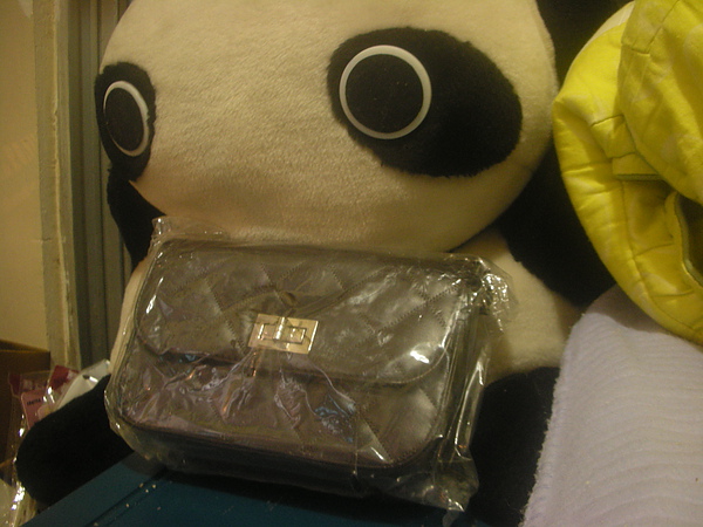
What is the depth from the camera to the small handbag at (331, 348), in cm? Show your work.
Edges: (125, 336), (484, 387)
True size parallel to the image plane ≈ 23.5 cm
Apparent size = √((484 − 125)² + (387 − 336)²) = 363 px
Focal length ≈ 710 px
Depth = focal length × true size / apparent size = 710 × 23.5 / 363 = 46.0 cm
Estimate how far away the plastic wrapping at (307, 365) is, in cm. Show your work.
Edges: (123, 334), (484, 386)
True size parallel to the image plane ≈ 23.6 cm
Apparent size = √((484 − 123)² + (386 − 334)²) = 365 px
Depth = focal length × true size / apparent size = 710 × 23.6 / 365 = 45.9 cm
